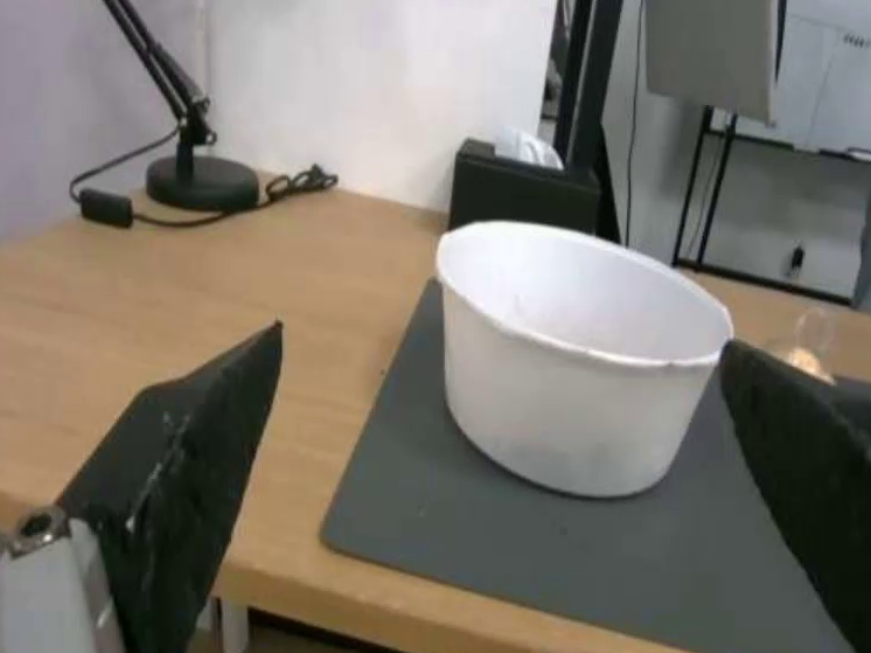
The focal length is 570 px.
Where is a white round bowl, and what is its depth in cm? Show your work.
Position in the image: (562, 405)
Edge pixels: (444, 300), (691, 416)
Size in pixels = sqrt((691 - 444)**2 + (416 - 300)**2) = 273 px
True size ~ 17.8 cm
Distance from the camera = focal length * true size / size in pixels = 570 * 17.8 / 273 = 37.2 cm
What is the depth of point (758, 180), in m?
2.863
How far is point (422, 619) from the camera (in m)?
0.314
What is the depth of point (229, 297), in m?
0.561
